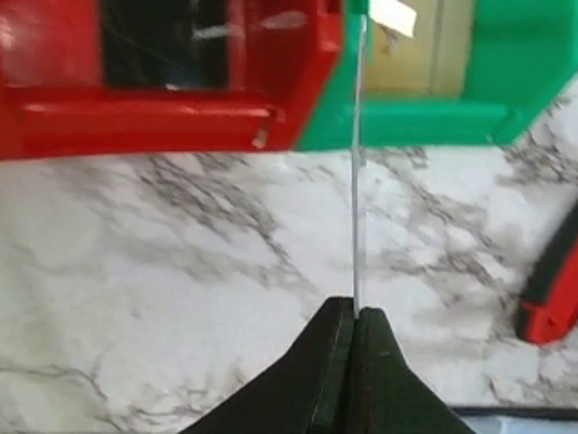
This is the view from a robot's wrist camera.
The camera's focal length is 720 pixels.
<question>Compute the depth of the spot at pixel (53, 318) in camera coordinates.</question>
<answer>31.4 cm.</answer>
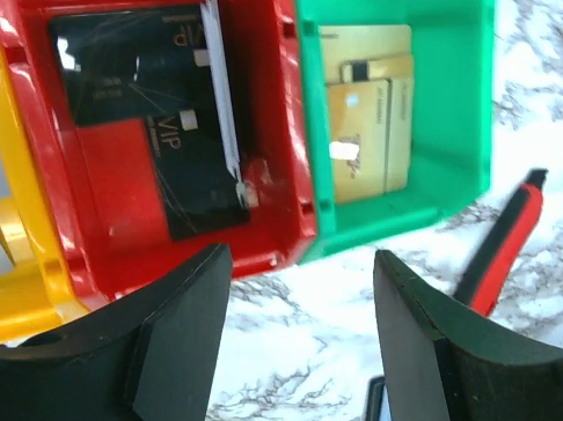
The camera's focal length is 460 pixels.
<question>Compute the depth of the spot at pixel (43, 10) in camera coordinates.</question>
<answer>22.4 cm.</answer>
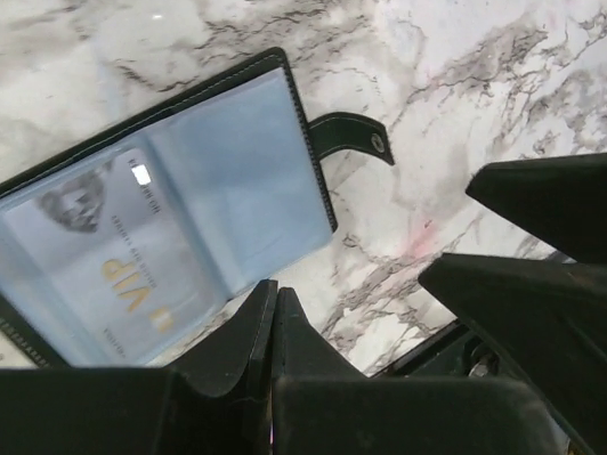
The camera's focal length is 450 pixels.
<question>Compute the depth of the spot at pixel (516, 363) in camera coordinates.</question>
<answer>12.5 cm.</answer>
